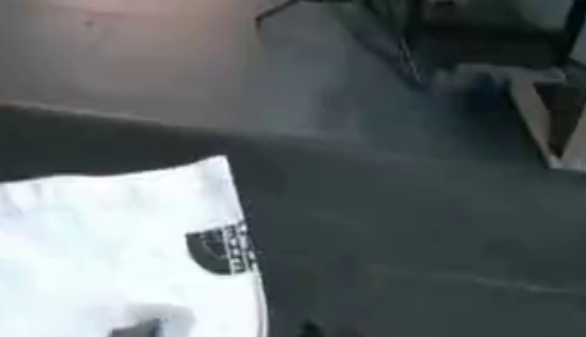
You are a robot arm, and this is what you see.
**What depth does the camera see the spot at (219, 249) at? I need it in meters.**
Approximately 0.234 meters

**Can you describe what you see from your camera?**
I see a dark grey surface with a white, fabric-like item on the left that has a dark patterned patch near its edge. Beyond the surface there is a greyish floor with a pinkish glow at the upper left. Some dark, blurry objects and a light-coloured frame-like shape are toward the upper right.

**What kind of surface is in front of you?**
A dark grey, flat surface, like a tabletop.

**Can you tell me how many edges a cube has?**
Twelve edges.

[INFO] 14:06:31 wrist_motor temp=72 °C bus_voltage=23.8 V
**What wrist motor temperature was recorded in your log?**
The log recorded a wrist motor temperature of 72 °C.

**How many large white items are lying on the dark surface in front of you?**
Just one.

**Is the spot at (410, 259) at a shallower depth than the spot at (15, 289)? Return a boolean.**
False

